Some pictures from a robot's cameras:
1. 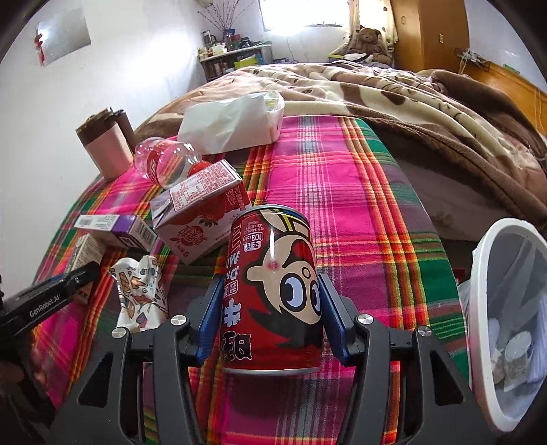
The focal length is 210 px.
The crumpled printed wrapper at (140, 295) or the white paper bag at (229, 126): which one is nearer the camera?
Closer: the crumpled printed wrapper
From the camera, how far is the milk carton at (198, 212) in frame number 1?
13.6 centimeters from the camera.
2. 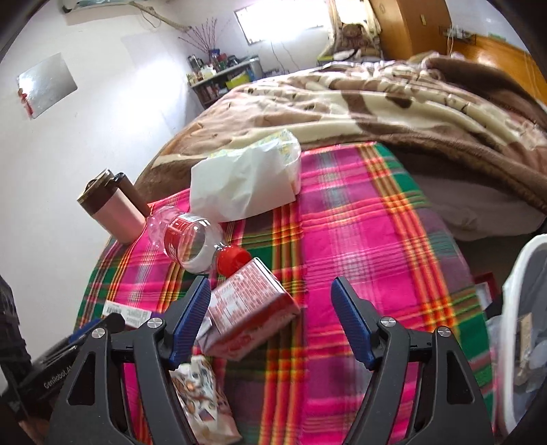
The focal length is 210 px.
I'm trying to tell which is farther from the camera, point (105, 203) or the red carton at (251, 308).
Point (105, 203), by depth.
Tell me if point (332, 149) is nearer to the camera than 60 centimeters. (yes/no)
Yes
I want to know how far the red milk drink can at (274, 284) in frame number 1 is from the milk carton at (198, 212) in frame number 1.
Around 7.8 centimeters.
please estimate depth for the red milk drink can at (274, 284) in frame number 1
8.6 centimeters or so.
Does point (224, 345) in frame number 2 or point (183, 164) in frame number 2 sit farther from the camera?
Farther: point (183, 164) in frame number 2
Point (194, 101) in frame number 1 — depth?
Roughly 60.9 centimeters from the viewpoint.
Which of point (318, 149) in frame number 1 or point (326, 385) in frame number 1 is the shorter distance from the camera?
The closer one is point (326, 385) in frame number 1.
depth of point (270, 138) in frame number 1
24.3 centimeters.
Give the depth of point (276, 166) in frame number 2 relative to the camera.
Roughly 21.5 centimeters from the viewpoint.
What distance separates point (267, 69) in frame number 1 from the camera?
I'd say 100.0 centimeters.
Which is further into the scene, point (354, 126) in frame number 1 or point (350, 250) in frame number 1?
It's point (354, 126) in frame number 1.
